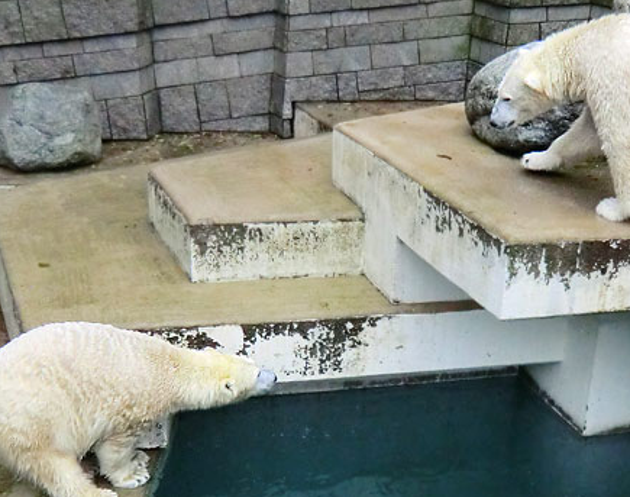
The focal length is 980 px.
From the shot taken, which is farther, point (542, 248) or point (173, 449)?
point (173, 449)

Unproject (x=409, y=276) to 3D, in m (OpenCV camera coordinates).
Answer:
(0.53, 0.15, 5.46)

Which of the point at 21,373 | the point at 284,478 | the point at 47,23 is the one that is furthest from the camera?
the point at 47,23

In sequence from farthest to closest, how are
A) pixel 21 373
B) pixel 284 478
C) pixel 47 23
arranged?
1. pixel 47 23
2. pixel 284 478
3. pixel 21 373

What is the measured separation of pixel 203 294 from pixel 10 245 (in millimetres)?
1395

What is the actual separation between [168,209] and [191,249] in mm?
514

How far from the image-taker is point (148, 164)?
309 inches

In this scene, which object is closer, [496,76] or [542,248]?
[542,248]

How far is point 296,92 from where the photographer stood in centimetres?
897

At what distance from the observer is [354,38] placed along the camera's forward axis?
29.5 feet

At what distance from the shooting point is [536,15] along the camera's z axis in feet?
29.0

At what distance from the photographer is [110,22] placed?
27.4 feet

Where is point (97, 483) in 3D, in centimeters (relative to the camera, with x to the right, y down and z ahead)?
(-101, 109, 460)

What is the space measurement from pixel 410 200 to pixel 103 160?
3850 mm

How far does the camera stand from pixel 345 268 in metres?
5.90

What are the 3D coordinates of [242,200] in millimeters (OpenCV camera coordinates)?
(-428, -282, 5952)

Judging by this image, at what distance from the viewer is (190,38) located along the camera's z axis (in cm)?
877

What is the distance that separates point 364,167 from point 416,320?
96 centimetres

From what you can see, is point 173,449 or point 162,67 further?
point 162,67

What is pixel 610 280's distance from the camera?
439 cm

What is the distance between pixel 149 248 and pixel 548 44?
9.07ft

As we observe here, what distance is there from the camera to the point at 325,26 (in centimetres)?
888

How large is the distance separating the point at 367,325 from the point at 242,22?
14.2 feet
